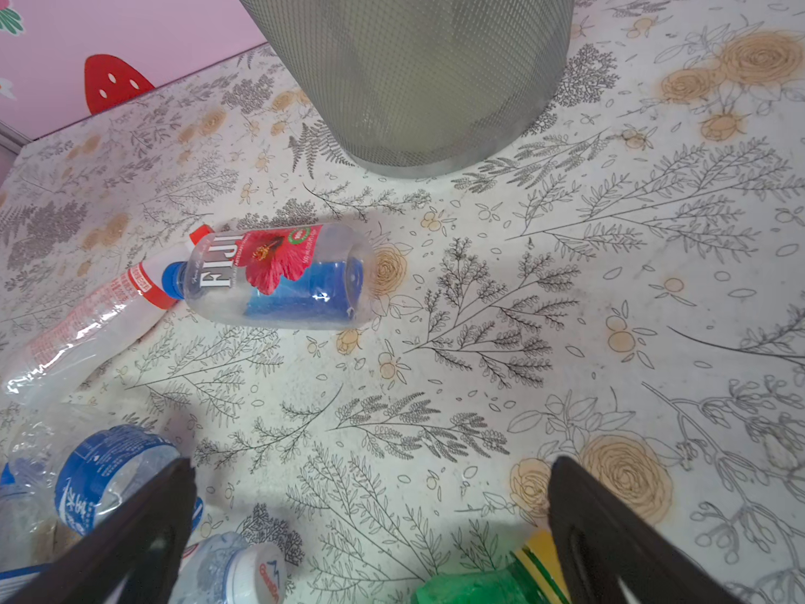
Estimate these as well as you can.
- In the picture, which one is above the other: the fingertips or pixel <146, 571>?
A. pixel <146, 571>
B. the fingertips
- B.
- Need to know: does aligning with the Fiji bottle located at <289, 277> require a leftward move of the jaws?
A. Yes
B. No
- A.
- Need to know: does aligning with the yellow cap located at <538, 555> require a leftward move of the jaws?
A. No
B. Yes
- A.
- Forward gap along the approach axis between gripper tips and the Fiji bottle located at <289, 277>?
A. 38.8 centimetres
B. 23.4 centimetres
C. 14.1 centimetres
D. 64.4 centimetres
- C.
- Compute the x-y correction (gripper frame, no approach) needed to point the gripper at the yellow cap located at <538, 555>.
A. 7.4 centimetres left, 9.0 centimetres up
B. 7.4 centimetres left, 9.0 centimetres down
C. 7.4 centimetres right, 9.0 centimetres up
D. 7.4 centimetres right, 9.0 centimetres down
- D.
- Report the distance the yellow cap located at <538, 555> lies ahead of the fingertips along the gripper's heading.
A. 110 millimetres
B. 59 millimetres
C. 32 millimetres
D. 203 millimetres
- C.
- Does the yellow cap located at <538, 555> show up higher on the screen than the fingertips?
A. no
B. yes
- A.
